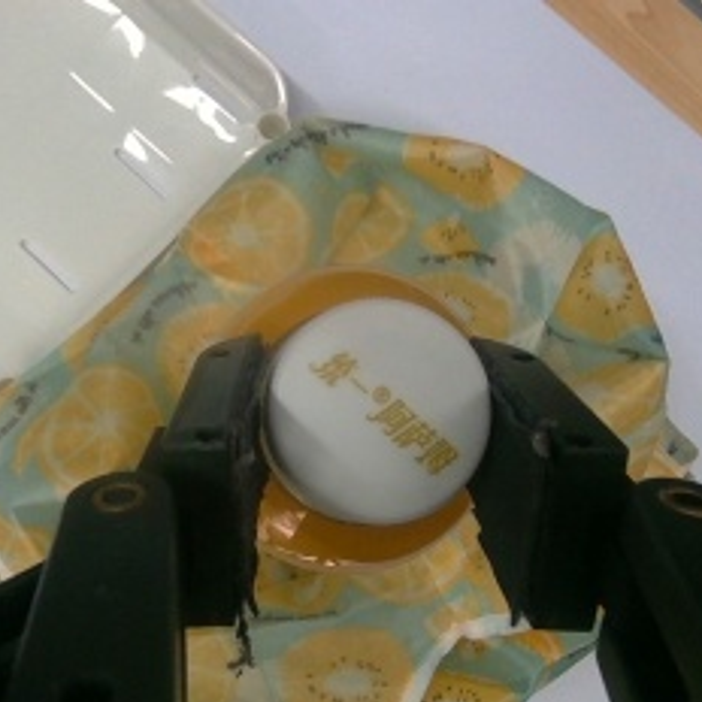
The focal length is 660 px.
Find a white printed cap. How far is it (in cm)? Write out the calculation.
Pixel: (379, 400)
Edges: (376, 295), (376, 524)
Size in pixels = 524 − 295 = 229 px
True size ≈ 3.3 cm
Distance = focal length × true size ÷ size in pixels = 660 × 3.3 ÷ 229 = 9.5 cm
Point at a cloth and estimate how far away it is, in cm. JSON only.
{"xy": [385, 213], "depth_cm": 28.4}
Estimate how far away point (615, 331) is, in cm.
23.0
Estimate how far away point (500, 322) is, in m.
0.25
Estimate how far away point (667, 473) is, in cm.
25.8
